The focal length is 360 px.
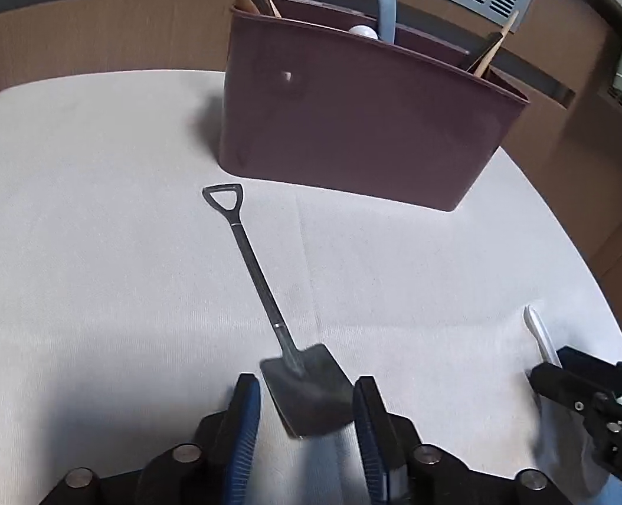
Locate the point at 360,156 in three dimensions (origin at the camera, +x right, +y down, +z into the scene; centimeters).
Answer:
(3.1, -6.0, 22.0)

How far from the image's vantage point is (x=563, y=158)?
18.35 inches

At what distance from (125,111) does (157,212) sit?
131 mm

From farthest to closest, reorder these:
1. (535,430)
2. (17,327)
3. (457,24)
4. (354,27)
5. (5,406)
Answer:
(457,24) > (354,27) > (535,430) > (17,327) > (5,406)

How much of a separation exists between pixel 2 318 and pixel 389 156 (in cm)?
23.3

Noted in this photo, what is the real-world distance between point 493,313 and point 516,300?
31 mm

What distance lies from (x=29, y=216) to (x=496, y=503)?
0.244 meters

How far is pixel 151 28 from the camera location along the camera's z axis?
0.279m

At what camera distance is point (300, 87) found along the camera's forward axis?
182mm

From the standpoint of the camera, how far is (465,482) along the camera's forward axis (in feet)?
0.200

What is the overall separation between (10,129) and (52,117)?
0.132ft

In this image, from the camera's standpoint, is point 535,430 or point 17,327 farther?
point 535,430

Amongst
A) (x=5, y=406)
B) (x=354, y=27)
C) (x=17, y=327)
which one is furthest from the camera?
(x=354, y=27)

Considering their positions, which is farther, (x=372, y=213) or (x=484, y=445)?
(x=372, y=213)

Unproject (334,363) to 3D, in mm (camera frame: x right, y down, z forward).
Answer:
(11, 49, 155)

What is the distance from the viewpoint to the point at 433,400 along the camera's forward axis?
15.3cm

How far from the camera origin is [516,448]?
143 millimetres

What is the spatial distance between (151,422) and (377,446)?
0.287 feet

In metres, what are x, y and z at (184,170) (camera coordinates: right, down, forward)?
(-0.080, -0.054, 0.218)

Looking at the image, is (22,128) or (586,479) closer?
(586,479)

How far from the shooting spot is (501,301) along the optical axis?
21.2 centimetres

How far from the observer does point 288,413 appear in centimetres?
13.4

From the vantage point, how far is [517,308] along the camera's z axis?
21.2cm
